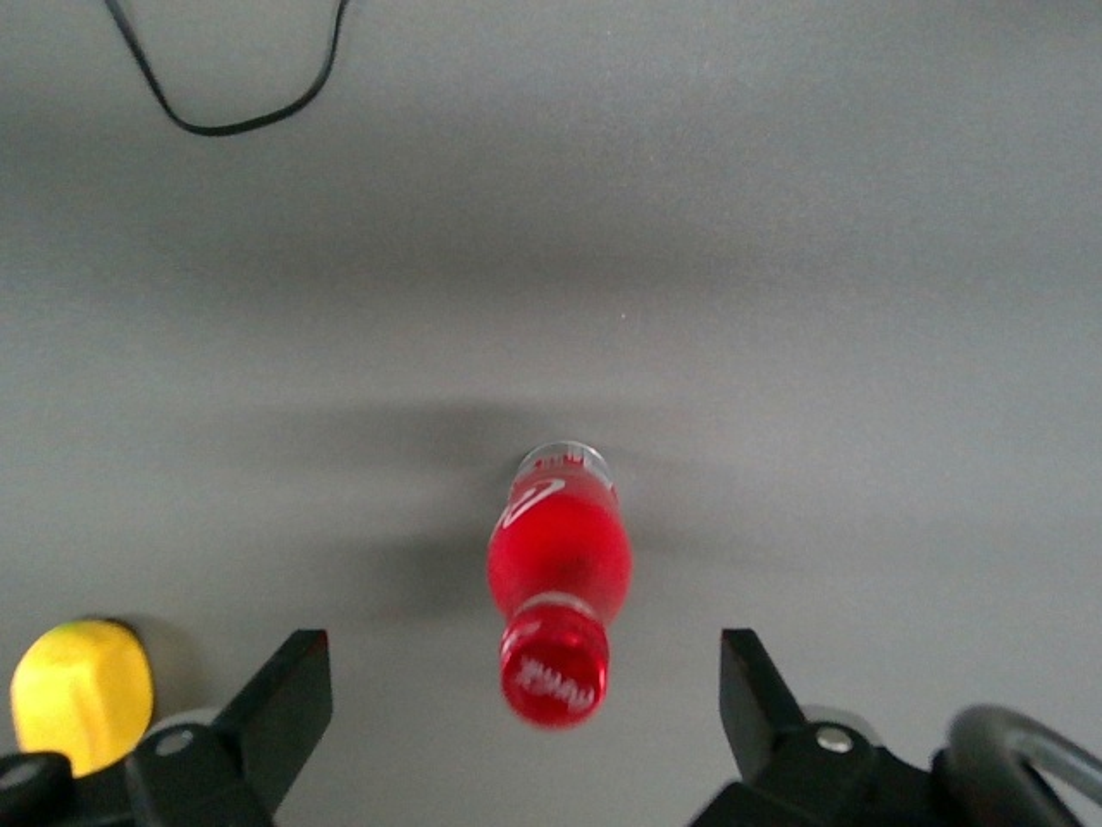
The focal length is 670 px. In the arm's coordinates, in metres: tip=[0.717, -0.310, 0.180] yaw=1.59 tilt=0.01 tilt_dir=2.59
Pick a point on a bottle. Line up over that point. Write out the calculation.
Bottle: pixel (560, 550)
Going straight down, the gripper lands at: (518, 635)
Error right in the picture ≈ 0.010 m
Error up in the picture ≈ 0.007 m
Picture right, in the arm's axes = (cos(yaw), sin(yaw)) = (cos(1.59), sin(1.59)) = (-0.019, 1.000)
Picture up, in the arm's axes = (-sin(yaw), cos(yaw)) = (-1.000, -0.019)
Move = error right × picture right + error up × picture up = 0.010 × (-0.019, 1.000) + 0.007 × (-1.000, -0.019) = (-0.007, 0.010) m
New position = tip + move = (0.717, -0.310) + (-0.007, 0.010) = (0.710, -0.300) m
Distance to move = √((-0.007)² + 0.010²) = 0.012 m
Lined up before moving (within 0.02 m)? 0.012 < 0.02, so yes
